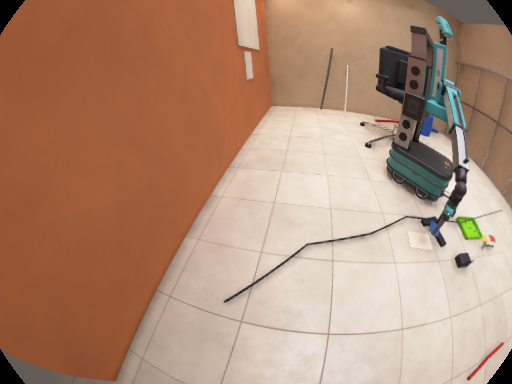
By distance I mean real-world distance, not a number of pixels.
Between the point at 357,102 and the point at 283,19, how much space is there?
1801 millimetres

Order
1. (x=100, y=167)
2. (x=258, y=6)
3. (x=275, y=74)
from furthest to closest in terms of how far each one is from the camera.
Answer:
(x=275, y=74) > (x=258, y=6) > (x=100, y=167)

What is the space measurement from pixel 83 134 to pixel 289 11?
10.125 ft

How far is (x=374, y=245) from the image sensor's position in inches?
29.89

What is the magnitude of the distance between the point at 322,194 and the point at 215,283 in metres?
0.80

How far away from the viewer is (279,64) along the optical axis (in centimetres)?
237.5

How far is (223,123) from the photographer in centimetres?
122.1

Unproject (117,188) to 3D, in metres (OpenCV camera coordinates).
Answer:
(-0.461, -0.012, 0.480)

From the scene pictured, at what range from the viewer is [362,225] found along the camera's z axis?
0.87 m

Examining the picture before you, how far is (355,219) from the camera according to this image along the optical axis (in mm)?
905

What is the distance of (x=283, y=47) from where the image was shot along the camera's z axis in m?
2.17

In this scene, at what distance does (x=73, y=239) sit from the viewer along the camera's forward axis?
31.2 centimetres

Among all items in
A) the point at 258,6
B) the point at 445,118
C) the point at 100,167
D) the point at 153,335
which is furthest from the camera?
the point at 258,6

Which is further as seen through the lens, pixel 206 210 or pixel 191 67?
pixel 206 210

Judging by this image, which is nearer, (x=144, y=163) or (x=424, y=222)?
(x=144, y=163)

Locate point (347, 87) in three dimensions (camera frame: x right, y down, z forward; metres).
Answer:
(1.474, -1.683, 2.319)

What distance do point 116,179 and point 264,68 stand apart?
97.29 inches

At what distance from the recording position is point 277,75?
2.51 meters

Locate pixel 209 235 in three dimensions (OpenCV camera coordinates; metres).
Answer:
(-0.245, 0.230, 0.915)

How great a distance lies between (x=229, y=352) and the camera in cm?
47.3

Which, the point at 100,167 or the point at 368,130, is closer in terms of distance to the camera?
the point at 100,167

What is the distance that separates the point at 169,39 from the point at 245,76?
110.5 centimetres

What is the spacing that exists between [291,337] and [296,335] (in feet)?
0.07
